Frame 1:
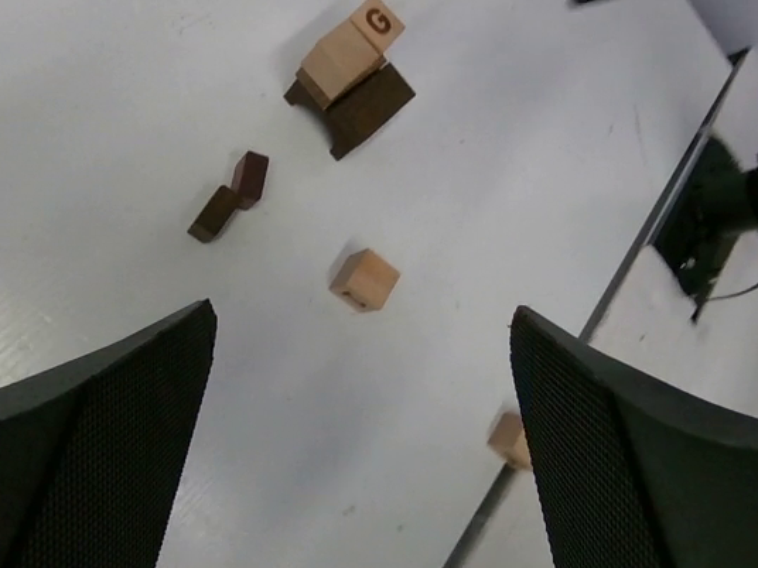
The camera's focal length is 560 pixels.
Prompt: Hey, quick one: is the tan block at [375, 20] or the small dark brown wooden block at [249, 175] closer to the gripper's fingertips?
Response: The small dark brown wooden block.

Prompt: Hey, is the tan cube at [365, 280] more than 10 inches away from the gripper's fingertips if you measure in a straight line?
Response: No.

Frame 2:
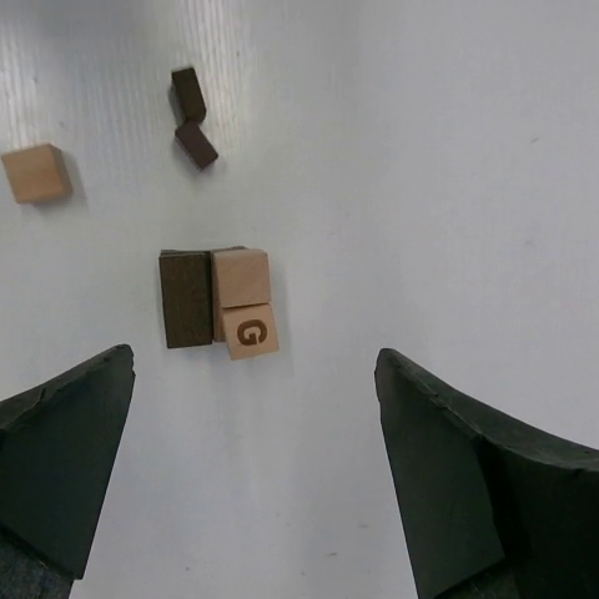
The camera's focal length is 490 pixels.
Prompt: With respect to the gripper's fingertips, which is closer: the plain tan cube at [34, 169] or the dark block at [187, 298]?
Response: The dark block.

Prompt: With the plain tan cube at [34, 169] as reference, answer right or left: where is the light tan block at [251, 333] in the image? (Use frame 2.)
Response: Right.

